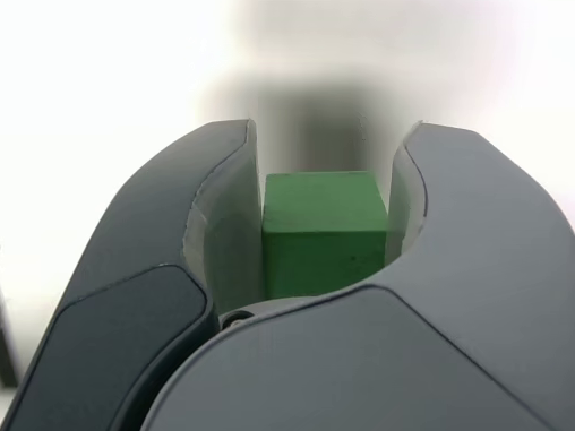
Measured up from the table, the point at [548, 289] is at 17.1 cm.
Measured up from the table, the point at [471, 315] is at 17.5 cm.
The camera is 21.8 cm above the table.
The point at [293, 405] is 18.6 cm above the table.
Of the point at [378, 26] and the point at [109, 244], the point at [109, 244] is higher.
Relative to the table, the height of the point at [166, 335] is 17.2 cm.
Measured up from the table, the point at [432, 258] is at 16.5 cm.
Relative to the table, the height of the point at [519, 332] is 17.8 cm.
